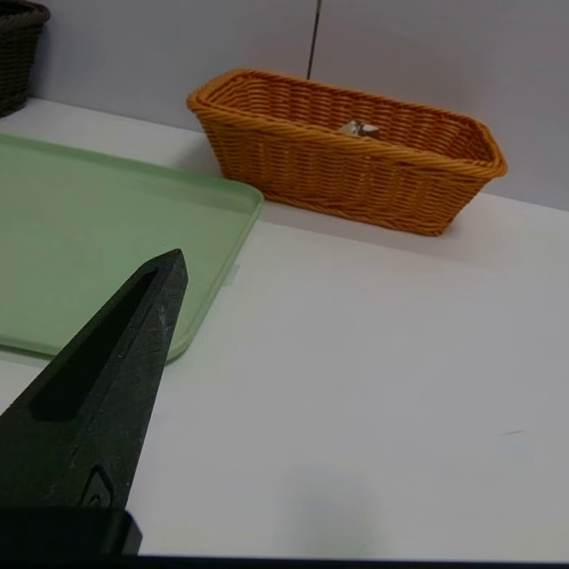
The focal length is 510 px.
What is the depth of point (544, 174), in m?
0.627
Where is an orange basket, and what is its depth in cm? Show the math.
Pixel: (397, 180)
Edge pixels: (199, 121), (484, 184)
Apparent size = √((484 - 199)² + (184 - 121)²) = 292 px
Actual size ≈ 25.5 cm
Depth = focal length × actual size / apparent size = 510 × 25.5 / 292 = 44.5 cm
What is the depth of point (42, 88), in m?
0.626
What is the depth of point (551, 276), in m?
0.485
